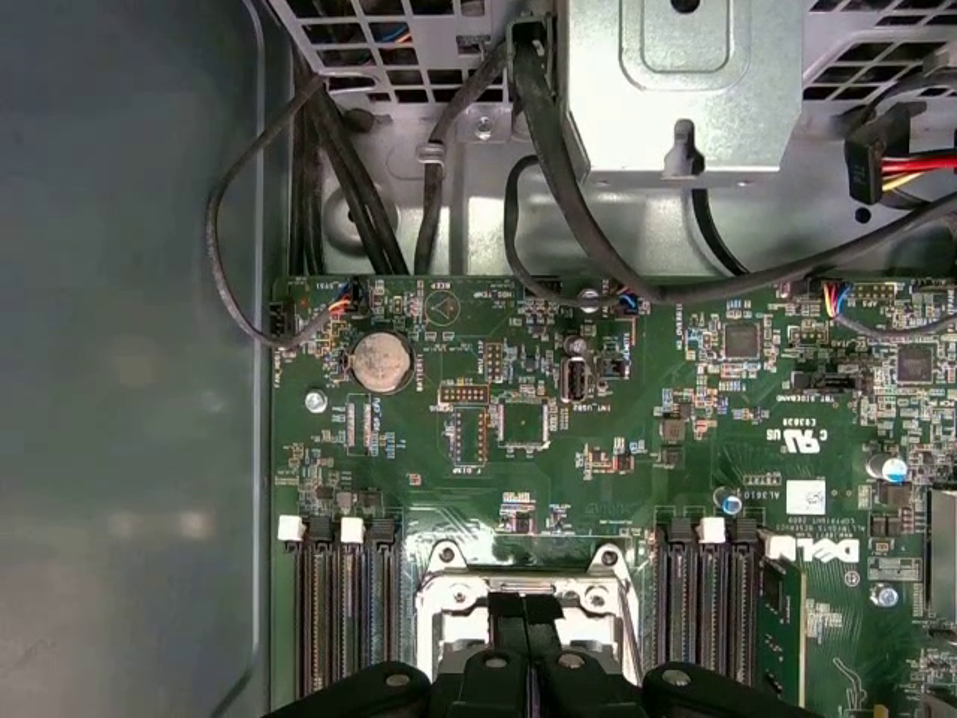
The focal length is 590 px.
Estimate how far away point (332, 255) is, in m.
0.223
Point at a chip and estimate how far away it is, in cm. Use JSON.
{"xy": [915, 358], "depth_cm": 19.7}
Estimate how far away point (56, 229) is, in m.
0.112
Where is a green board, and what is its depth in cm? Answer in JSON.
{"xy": [476, 455], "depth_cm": 20.5}
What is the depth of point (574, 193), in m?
0.136
